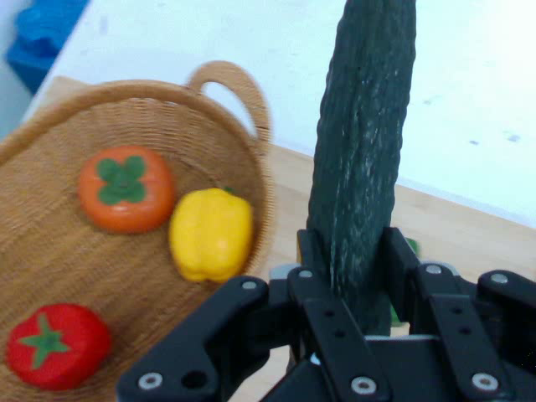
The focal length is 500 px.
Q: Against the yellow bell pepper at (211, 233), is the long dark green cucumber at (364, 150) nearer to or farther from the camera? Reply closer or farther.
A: Closer.
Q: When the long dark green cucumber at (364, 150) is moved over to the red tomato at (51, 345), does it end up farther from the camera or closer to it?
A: Farther.
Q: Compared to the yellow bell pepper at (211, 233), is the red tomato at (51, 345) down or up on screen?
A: Down.
